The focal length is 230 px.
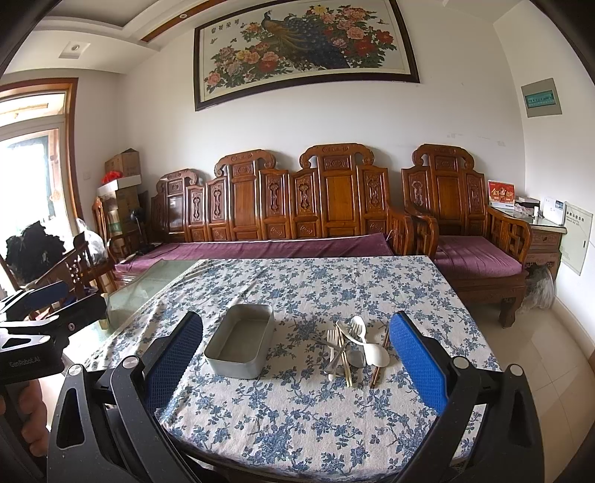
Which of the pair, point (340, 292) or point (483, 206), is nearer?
point (340, 292)

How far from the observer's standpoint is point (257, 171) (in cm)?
163.1

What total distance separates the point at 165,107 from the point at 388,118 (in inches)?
78.14

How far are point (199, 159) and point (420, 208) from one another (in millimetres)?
1798

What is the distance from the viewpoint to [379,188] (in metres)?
1.46

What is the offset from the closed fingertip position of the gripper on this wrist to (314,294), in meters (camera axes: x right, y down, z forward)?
(0.056, 0.101, 0.589)

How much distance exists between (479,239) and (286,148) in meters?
1.53

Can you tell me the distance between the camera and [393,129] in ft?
4.46

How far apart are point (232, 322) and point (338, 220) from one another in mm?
1149

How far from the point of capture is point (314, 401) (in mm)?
358

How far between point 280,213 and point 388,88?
1250 millimetres

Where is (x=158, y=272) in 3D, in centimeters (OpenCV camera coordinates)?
(-69.0, 10.6, 99.6)

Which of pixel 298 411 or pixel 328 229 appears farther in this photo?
pixel 328 229

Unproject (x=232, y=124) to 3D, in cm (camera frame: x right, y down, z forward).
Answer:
(-50.9, -101.2, 158.8)

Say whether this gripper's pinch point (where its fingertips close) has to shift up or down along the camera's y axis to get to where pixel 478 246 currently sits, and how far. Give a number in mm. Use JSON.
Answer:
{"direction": "up", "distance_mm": 61}

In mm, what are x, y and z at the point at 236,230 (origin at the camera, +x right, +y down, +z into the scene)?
(-465, -162, 1739)

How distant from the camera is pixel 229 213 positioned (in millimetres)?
1735

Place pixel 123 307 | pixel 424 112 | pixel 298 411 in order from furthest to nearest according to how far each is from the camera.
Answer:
pixel 424 112, pixel 123 307, pixel 298 411

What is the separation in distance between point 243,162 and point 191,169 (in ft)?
1.77

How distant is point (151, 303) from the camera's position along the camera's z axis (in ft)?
2.36

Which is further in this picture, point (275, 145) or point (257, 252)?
point (275, 145)

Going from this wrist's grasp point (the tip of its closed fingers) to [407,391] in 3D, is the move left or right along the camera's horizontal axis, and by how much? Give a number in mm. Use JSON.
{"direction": "right", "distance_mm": 210}

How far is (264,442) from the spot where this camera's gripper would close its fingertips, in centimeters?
32.3

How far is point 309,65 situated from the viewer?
1.29 m

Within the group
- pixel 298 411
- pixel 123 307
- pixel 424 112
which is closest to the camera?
pixel 298 411

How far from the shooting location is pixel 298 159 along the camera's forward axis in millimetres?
1594

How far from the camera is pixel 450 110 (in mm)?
1168
